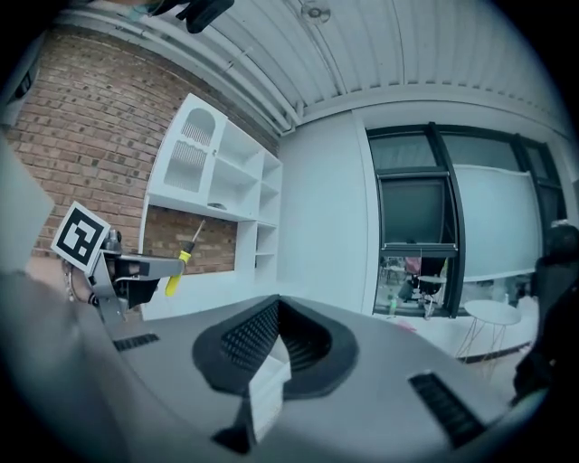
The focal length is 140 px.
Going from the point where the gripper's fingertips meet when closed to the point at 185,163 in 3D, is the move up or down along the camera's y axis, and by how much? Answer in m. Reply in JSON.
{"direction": "up", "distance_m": 0.448}

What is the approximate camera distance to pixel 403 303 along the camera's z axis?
1.008 meters

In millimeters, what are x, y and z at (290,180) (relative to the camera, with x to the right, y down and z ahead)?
(57, -585, 1516)

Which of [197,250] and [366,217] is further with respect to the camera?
[366,217]

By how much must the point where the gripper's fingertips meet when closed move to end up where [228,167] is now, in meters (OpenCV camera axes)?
(-0.367, -0.468, 0.702)

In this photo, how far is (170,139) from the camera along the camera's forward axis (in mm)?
455

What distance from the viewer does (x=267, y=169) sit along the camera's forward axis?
1272 mm

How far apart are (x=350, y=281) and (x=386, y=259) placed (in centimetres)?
45.9

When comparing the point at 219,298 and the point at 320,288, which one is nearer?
the point at 219,298

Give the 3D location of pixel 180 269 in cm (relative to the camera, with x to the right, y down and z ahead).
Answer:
(-18.2, 6.5, 19.8)

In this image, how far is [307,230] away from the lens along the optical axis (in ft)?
4.441

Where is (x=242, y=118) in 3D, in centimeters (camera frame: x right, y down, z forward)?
(-44.4, -117.3, 114.3)

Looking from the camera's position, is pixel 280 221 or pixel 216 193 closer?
pixel 216 193

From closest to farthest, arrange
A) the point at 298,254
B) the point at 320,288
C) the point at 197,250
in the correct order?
the point at 197,250, the point at 320,288, the point at 298,254

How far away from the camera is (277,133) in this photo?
1625 millimetres

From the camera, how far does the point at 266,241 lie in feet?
4.036

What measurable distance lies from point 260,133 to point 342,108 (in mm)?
989

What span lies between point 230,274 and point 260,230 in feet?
1.588

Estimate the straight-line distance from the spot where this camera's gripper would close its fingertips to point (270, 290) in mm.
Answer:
939

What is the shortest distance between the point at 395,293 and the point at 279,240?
134.0cm

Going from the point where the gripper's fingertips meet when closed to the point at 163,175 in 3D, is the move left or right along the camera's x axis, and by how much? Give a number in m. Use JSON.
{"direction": "left", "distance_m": 0.534}

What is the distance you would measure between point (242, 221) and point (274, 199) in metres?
0.372

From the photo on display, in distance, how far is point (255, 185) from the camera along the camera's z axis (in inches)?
39.71

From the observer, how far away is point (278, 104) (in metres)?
1.318

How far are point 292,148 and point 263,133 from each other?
1.311 ft

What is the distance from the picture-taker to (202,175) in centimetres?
62.0

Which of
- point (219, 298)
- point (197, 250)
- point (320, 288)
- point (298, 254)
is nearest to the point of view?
point (219, 298)
